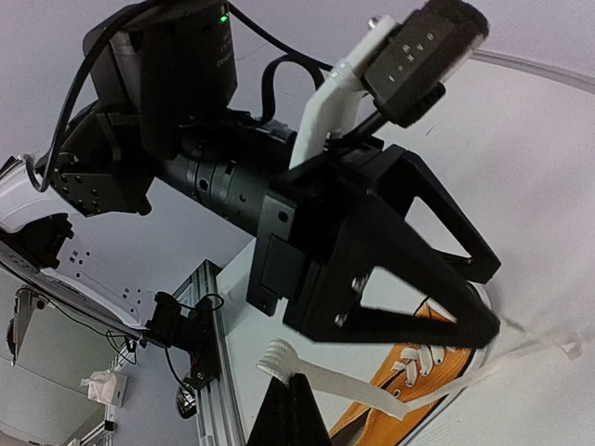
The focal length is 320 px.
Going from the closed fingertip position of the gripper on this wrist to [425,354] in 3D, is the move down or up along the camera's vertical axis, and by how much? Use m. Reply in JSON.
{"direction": "down", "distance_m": 0.068}

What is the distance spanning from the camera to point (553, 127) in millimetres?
310

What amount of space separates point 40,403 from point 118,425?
143.9cm

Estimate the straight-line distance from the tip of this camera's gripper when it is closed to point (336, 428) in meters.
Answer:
0.243

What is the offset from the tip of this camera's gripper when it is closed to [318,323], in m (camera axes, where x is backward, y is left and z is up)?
(-0.031, -0.009, 0.011)

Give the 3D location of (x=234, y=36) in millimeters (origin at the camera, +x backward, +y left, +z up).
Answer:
(-492, 98, 328)

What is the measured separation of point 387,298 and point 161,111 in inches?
13.22

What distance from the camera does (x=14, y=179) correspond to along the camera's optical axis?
220mm

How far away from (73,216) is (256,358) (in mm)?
478

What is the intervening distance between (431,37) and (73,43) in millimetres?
595

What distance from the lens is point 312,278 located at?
11.7 centimetres

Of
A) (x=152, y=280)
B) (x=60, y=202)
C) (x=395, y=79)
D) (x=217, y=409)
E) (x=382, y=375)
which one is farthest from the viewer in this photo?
(x=152, y=280)

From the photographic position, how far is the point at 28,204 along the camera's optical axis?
234 mm

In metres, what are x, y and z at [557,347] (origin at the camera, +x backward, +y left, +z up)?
(-0.207, -0.244, -0.113)

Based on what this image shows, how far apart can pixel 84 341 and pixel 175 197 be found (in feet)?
3.695

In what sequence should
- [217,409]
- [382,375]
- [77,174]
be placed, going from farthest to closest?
[217,409]
[382,375]
[77,174]

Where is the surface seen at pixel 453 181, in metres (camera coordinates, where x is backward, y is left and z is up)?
(-0.396, -0.221, 0.057)

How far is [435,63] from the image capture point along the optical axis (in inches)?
3.51

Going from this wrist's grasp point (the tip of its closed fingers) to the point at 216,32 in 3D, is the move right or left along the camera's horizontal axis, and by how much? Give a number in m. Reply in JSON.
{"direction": "left", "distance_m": 0.034}

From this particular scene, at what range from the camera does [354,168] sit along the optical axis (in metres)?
0.129

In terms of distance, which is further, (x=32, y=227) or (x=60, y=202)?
(x=32, y=227)

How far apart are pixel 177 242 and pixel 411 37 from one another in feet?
2.176

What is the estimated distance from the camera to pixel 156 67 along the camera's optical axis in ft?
0.380

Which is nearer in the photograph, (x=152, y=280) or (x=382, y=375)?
(x=382, y=375)

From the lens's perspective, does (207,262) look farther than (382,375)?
Yes

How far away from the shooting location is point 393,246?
3.93 inches

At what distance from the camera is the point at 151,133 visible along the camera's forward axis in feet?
0.490
